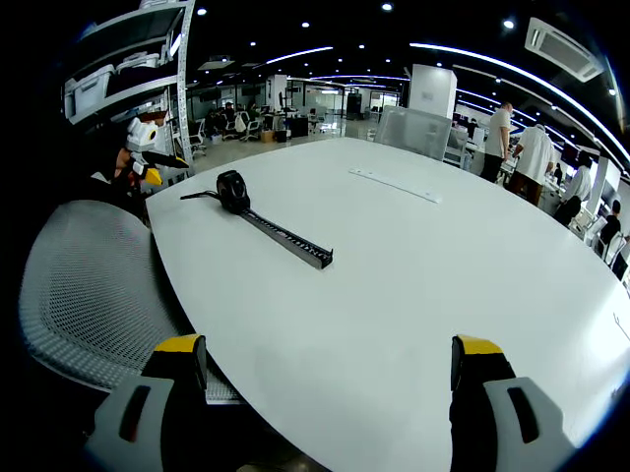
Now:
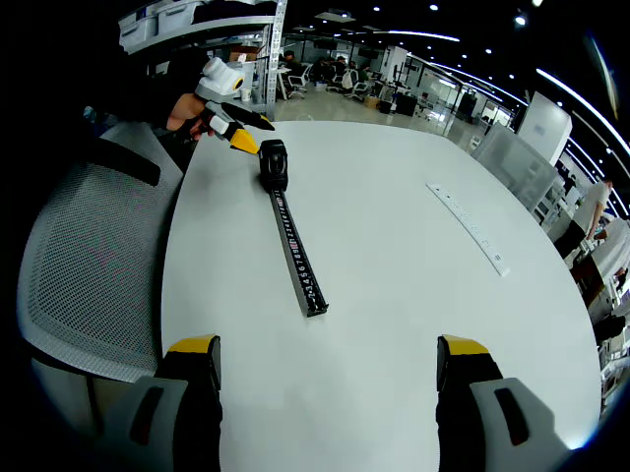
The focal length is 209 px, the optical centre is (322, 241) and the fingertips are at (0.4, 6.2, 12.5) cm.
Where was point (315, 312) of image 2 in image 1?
[325, 262]
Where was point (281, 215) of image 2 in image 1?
[259, 222]
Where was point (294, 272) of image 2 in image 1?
[294, 248]
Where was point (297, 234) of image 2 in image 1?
[280, 227]
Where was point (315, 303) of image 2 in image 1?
[322, 255]
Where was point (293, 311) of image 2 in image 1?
[305, 270]
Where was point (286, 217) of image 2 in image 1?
[264, 221]
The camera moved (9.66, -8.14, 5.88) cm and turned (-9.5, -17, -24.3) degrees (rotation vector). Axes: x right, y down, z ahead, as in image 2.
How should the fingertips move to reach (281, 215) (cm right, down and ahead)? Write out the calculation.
Same point in image 1: (259, 222)
Lens distortion: small
Corrected for the turn = (259, 222) rotated by (9.5, 17, 24.3) degrees = (341, 177)
Shift in x = 341 - 281 = 60 px
Pixels from centre = 341 - 322 = 19 px
Depth = (focal length · move right - pixels from centre · move ahead) / shift = (209 · 9.66 - 19 · 5.88) / 60 = (2018.94 - 111.72) / 60 = 1907.22 / 60 = 31.8 cm
Right of the camera ≈ -6.5 cm
Down from the camera ≈ -4.0 cm
From the fingertips = (right, down, depth) - fingertips = (-6.5, -4.0, 31.8) - (0.4, 6.2, 12.5) = (-6.9, -10.2, 19.3) cm
Between the fingers? no
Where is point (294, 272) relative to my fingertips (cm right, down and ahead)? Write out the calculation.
Same point in image 1: (294, 248)
Lens distortion: small
Corrected for the turn = (294, 248) rotated by (9.5, 17, 24.3) degrees = (362, 215)
Shift in x = 362 - 294 = 68 px
Pixels from centre = 362 - 322 = 40 px
Depth = (focal length · move right - pixels from centre · move ahead) / shift = (209 · 9.66 - 40 · 5.88) / 68 = (2018.94 - 235.2) / 68 = 1783.74 / 68 = 26.2 cm
Right of the camera = (x - centre x) · depth / focal length = (294 - 322) · 26.2 / 209 = -3.5 cm
Down from the camera = (y - centre y) · depth / focal length = (272 - 241) · 26.2 / 209 = 3.9 cm
From the fingertips = (right, down, depth) - fingertips = (-3.5, 3.9, 26.2) - (0.4, 6.2, 12.5) = (-3.9, -2.3, 13.7) cm
Between the fingers? no
